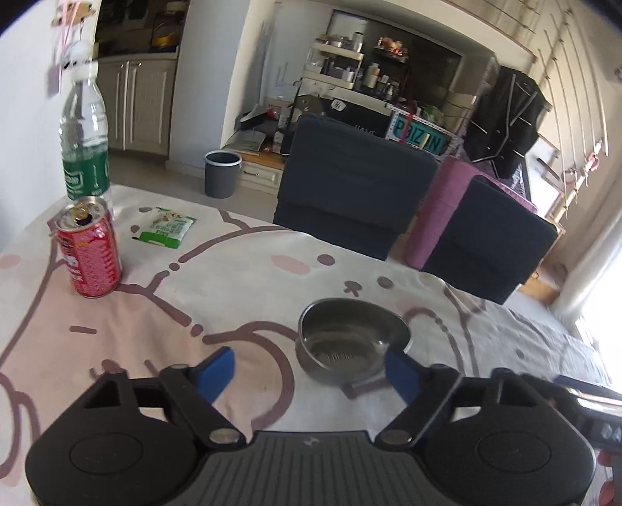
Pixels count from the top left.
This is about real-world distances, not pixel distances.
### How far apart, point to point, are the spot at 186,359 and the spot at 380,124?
1769 millimetres

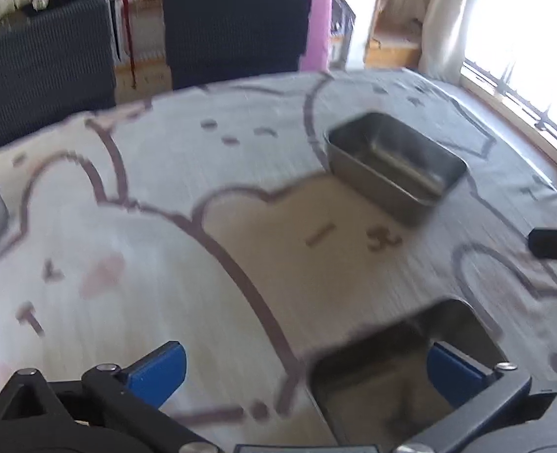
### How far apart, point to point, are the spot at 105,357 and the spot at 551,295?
415 millimetres

